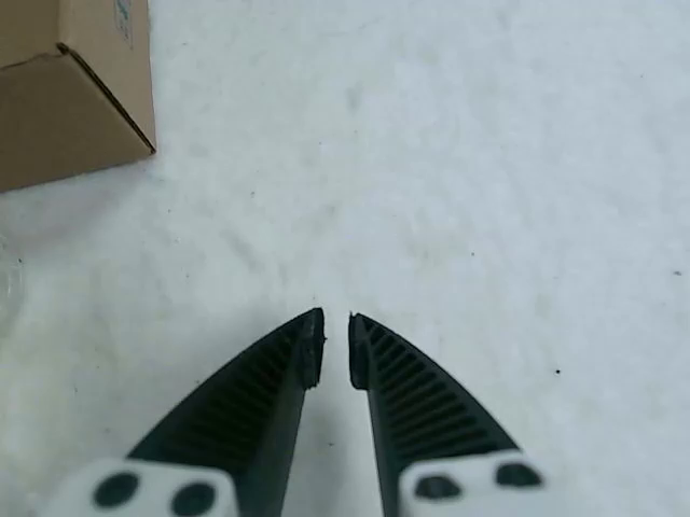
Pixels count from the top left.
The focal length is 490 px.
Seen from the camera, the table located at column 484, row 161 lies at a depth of 7 inches.
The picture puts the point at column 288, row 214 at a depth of 7 inches.
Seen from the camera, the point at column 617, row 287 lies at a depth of 6 inches.
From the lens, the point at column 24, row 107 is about 5 inches away.
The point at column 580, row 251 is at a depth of 6 inches.
